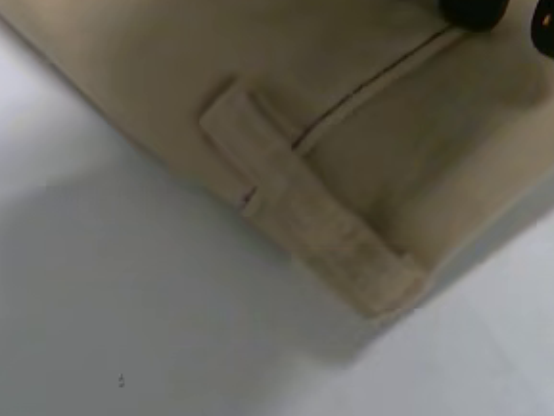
How far away from the viewer does the spot at pixel x=79, y=83 sit in cm? Roughly is fine.
Roughly 18 centimetres

Please tell me the depth of the spot at pixel x=25, y=250 as seen from the camera. (Unit: cm) Roughly is fine.
Roughly 16 centimetres

Give the depth of the spot at pixel x=244, y=14 relative to the camera. (Unit: cm) Roughly is fine.
Roughly 18 centimetres

